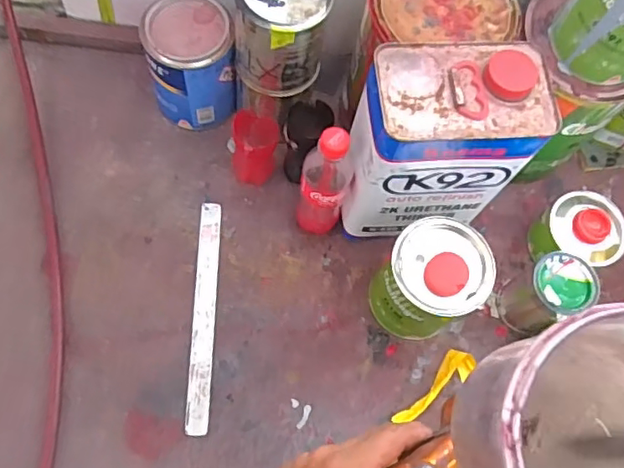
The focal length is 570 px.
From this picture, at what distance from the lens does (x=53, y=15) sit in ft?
2.633

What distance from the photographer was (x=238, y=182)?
75.9cm

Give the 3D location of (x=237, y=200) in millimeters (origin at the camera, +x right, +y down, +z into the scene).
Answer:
(-99, -43, 751)

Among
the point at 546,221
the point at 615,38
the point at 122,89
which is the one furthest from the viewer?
the point at 122,89

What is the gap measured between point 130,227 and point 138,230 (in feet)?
0.036

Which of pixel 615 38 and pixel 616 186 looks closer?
pixel 615 38

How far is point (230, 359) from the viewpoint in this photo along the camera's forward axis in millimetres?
674

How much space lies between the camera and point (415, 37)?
2.075 feet

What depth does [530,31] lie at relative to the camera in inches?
26.06

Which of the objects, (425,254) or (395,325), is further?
(395,325)

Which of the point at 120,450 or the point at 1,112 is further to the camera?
the point at 1,112

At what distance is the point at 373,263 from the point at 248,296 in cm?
16.7

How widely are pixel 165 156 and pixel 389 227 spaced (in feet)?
1.047

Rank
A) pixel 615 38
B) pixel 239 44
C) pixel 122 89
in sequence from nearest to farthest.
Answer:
pixel 615 38 → pixel 239 44 → pixel 122 89

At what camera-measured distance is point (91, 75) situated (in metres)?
0.812

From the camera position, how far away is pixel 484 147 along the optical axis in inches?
21.64

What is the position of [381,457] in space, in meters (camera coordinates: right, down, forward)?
(0.043, 0.137, 0.342)

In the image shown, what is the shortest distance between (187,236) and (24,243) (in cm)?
19.9

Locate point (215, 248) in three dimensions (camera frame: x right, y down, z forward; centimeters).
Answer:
(-12.4, 1.9, 72.5)

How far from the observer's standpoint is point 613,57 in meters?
0.614

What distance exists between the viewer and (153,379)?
65.4cm

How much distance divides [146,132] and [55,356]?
1.058 ft

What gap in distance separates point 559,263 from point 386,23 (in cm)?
33.2
